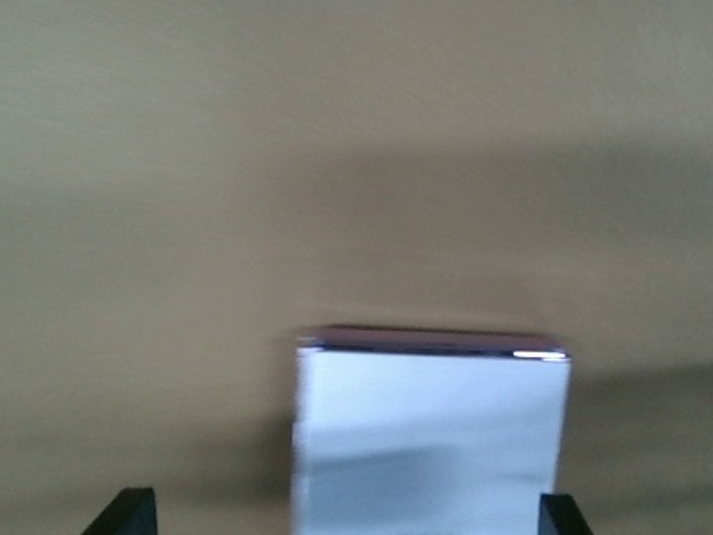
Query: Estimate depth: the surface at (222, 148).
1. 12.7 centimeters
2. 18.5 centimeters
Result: 2
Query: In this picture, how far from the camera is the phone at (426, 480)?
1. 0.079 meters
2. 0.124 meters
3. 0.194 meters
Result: 3
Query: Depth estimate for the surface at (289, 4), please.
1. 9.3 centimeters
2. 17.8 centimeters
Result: 2
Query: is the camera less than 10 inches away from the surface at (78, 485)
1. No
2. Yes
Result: 2
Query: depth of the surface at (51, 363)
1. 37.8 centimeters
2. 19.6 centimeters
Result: 2
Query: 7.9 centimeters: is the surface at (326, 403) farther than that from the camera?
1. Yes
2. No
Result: 1
